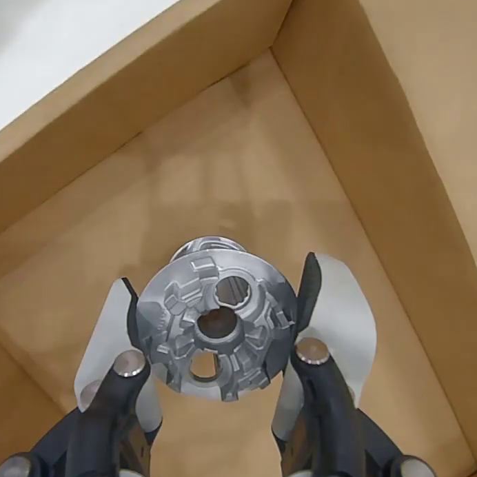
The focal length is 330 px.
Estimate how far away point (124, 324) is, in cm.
9.8
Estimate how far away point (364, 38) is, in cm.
9.7
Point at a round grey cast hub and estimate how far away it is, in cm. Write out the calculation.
Position in the image: (217, 336)
Edge pixels: (163, 381), (272, 265)
Apparent size = √((272 − 163)² + (381 − 265)²) = 159 px
True size ≈ 5.4 cm
Distance = focal length × true size ÷ apparent size = 330 × 5.4 ÷ 159 = 11.2 cm
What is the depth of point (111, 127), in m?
0.128
